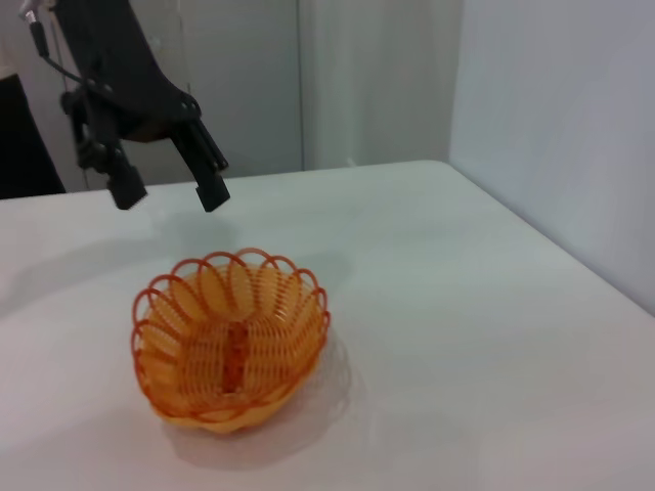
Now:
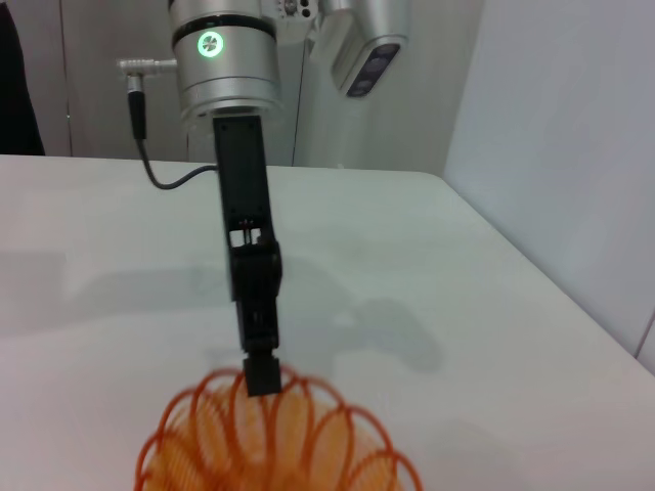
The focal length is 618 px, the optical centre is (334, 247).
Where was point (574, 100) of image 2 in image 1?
[566, 71]
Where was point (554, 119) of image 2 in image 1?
[549, 92]
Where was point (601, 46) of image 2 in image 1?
[586, 14]
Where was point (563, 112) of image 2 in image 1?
[557, 84]
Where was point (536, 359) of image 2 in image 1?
[556, 335]
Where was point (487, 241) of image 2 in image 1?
[497, 222]
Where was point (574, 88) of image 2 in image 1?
[565, 59]
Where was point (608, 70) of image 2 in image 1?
[596, 37]
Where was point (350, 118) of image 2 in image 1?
[350, 113]
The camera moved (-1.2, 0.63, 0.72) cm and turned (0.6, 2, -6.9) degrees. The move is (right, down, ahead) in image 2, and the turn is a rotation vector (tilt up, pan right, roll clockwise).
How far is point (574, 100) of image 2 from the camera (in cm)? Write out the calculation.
Match in image 1: (566, 71)
Lens distortion: small
With the camera's turn undone = (566, 71) rotated by (-0.6, -2, 6.9) degrees = (560, 108)
Shift in x = 560 - 574 = -14 px
Pixels from centre = 560 - 334 = 226 px
Depth = (focal length · move right - pixels from centre · move ahead) / shift = (618 · (-1.2) - 226 · 0.72) / (-14) = (-741.6 - 162.72) / (-14) = -904.32 / (-14) = 64.6 cm
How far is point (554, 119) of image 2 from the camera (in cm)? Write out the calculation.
Match in image 1: (549, 92)
Lens distortion: small
With the camera's turn undone = (549, 92) rotated by (-0.6, -2, 6.9) degrees = (541, 126)
Shift in x = 541 - 554 = -13 px
Pixels from centre = 541 - 334 = 207 px
Depth = (focal length · move right - pixels from centre · move ahead) / shift = (618 · (-1.2) - 207 · 0.72) / (-13) = (-741.6 - 149.04) / (-13) = -890.64 / (-13) = 68.5 cm
